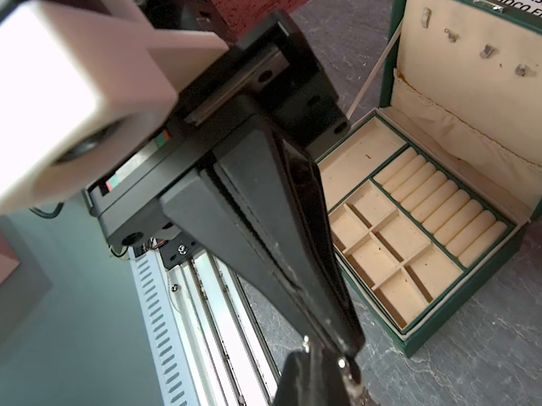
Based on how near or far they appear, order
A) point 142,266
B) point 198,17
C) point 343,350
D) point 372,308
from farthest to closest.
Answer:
point 142,266
point 372,308
point 198,17
point 343,350

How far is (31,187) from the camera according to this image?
0.070 meters

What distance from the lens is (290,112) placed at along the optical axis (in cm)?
15.7

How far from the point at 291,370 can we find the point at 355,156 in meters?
0.420

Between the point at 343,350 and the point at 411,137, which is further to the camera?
the point at 411,137

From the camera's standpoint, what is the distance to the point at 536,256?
1.320 feet

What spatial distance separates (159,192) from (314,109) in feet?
0.234

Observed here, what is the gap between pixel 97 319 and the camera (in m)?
0.584

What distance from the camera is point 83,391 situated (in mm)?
541

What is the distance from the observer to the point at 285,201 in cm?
12.6

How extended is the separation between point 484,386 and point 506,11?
1.102ft

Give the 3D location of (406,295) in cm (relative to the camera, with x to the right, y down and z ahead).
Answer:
(14.3, 8.7, 39.8)

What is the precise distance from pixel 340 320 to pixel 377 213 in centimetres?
33.6

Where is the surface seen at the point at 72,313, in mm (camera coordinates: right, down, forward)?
(-285, 145, 605)

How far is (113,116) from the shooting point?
2.56 inches

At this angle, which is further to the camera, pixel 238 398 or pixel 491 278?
pixel 238 398

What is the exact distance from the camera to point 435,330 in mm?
402

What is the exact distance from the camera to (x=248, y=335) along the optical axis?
48.9cm

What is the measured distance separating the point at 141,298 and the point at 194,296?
8.6 centimetres

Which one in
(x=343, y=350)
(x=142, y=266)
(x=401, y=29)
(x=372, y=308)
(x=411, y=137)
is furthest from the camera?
(x=142, y=266)

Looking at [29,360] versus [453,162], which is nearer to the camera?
[453,162]

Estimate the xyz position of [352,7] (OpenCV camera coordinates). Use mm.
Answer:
(161, -360, 697)

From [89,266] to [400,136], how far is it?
19.85 inches
